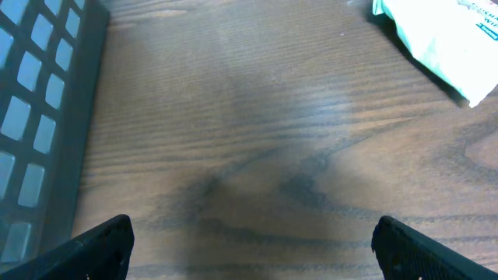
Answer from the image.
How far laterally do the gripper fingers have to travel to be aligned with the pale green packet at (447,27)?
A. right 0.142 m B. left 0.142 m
A
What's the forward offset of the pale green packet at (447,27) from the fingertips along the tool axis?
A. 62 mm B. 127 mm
B
